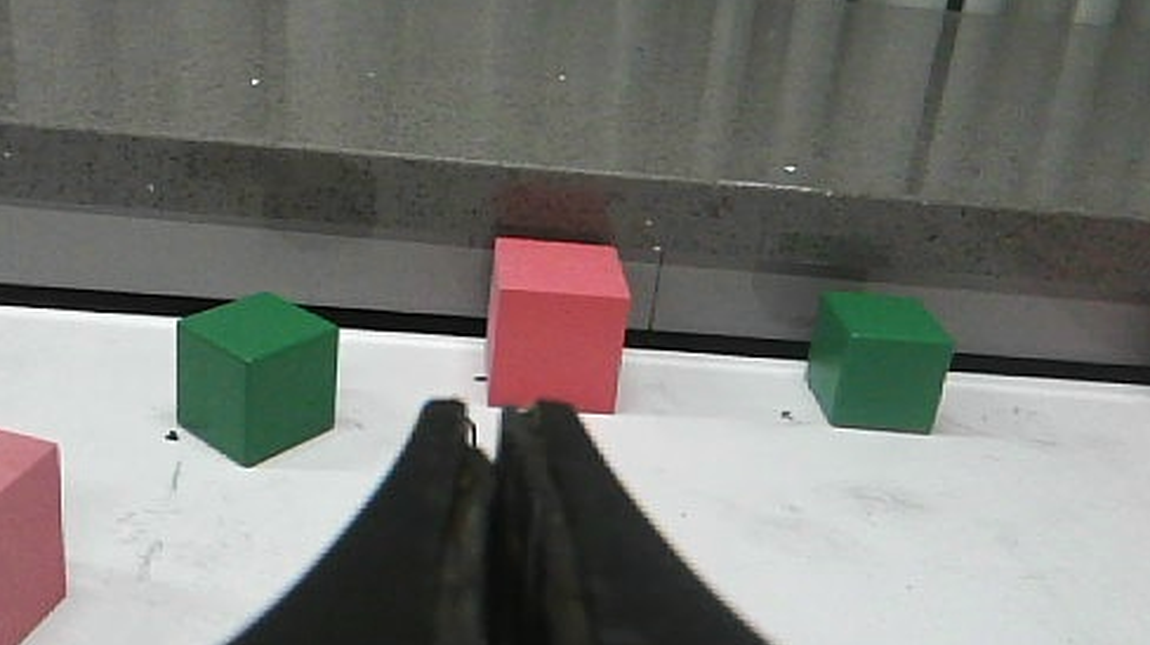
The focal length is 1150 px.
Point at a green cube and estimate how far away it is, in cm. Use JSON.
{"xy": [255, 356], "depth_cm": 44.9}
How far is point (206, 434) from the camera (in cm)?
47.2
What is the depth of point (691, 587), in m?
0.084
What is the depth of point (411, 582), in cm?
8.2
